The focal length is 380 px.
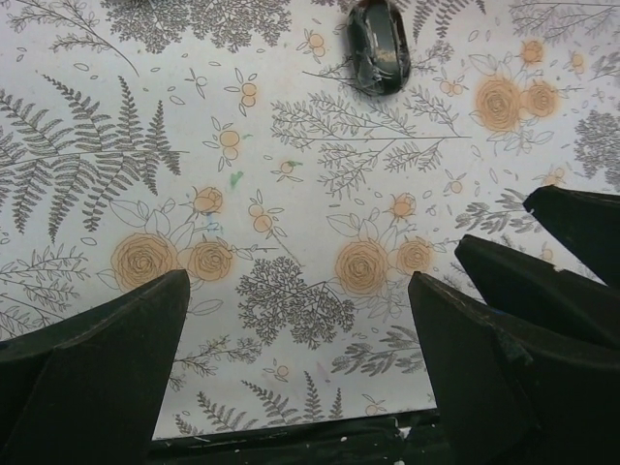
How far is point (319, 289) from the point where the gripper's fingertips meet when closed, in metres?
0.120

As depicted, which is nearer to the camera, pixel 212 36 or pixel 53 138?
pixel 53 138

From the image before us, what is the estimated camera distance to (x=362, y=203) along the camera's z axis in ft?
0.900

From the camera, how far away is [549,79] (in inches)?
12.23

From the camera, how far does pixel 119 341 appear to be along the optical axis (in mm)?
96

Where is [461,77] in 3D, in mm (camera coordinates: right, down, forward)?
(124, -123, 293)

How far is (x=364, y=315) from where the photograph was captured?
0.899 ft

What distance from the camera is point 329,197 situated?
0.882ft

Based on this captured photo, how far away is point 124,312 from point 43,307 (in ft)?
0.564

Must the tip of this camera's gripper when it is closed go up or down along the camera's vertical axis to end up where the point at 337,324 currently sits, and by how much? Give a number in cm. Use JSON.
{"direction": "down", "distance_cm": 4.4}

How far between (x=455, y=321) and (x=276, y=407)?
0.620ft

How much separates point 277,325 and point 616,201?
0.644 feet

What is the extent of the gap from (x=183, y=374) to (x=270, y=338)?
2.40 inches

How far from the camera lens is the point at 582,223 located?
0.445 ft

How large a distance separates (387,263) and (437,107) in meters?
0.126

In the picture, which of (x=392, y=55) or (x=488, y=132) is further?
(x=488, y=132)

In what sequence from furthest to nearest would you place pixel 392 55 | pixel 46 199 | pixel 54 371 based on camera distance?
1. pixel 392 55
2. pixel 46 199
3. pixel 54 371

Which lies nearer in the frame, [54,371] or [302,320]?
[54,371]

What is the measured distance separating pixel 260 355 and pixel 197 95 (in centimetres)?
17.9

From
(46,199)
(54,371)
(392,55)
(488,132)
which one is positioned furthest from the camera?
(488,132)

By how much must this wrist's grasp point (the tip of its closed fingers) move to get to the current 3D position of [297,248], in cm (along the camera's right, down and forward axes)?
(-0.2, -0.9, 11.4)

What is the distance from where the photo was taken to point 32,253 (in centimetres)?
22.8

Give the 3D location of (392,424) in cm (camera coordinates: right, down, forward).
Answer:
(6.7, 14.0, 28.0)

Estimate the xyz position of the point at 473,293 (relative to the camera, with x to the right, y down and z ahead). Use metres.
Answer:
(0.133, 0.044, 0.293)

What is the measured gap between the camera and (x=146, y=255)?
0.243m

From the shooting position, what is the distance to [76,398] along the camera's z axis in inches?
3.05

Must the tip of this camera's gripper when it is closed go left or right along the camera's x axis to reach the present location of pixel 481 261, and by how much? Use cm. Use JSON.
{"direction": "right", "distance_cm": 6.4}
